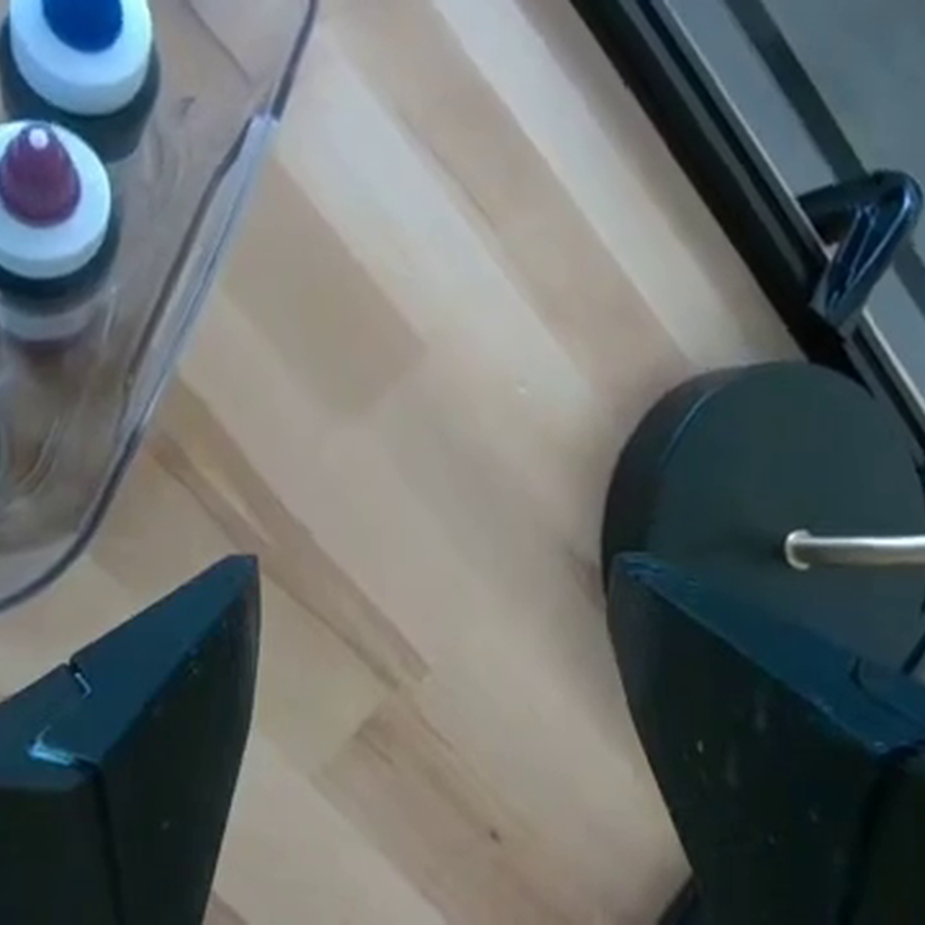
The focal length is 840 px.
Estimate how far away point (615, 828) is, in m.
0.324
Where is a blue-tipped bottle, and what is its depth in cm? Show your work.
Pixel: (75, 42)
Edge pixels: (1, 80), (158, 80)
Span in pixels = 158 - 1 = 157 px
Real span: about 3.2 cm
Distance = focal length * real span / span in pixels = 840 * 3.2 / 157 = 17.1 cm
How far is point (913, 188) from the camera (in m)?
0.338
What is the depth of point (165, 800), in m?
0.071
